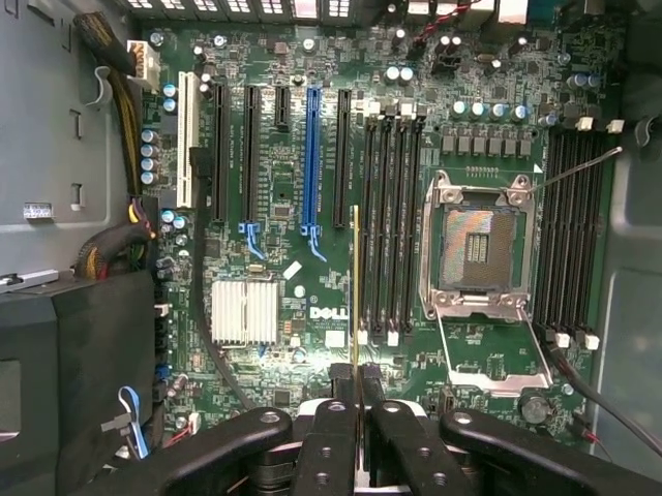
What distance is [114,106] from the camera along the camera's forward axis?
0.823 feet

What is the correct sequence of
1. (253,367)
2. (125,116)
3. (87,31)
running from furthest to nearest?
(253,367)
(125,116)
(87,31)

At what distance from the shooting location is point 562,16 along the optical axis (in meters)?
0.27

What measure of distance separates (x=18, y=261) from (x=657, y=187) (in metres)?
0.35

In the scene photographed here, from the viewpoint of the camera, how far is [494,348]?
28.9cm

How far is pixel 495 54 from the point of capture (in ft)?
0.88

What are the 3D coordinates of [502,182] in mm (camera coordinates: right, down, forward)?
(118, -48, 277)

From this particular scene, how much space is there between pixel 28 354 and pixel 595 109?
1.132 ft

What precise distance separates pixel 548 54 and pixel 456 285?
0.17m

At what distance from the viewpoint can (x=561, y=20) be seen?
26.7 cm

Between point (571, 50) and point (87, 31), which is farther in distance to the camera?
point (571, 50)

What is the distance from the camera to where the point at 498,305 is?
0.28m

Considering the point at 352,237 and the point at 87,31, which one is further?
the point at 352,237

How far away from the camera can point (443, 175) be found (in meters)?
0.28

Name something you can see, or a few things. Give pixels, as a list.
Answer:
- ram (357, 295)

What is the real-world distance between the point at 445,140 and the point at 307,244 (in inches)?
4.56

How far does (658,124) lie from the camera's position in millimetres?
246

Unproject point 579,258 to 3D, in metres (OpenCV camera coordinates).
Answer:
(0.174, 0.004, 0.281)
